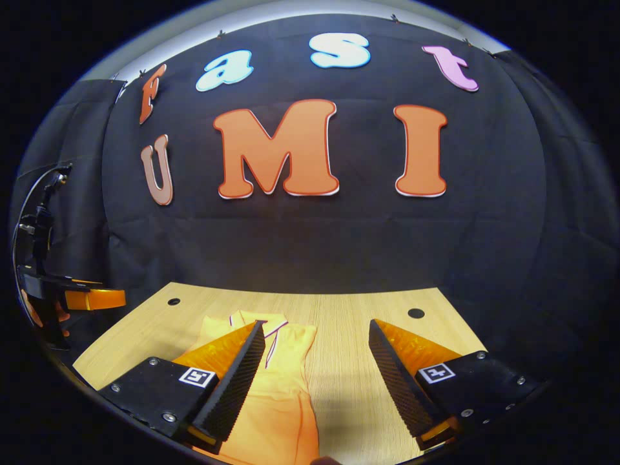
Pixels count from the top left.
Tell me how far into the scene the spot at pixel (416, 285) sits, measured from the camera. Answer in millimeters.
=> Approximately 624 mm
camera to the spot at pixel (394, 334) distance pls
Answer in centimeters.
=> Approximately 11.1 cm
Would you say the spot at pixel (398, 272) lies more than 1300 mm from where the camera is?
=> No
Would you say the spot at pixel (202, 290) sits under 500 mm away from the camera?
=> No
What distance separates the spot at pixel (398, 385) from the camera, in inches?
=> Approximately 2.7 in
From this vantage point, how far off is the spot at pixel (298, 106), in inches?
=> Approximately 17.6 in
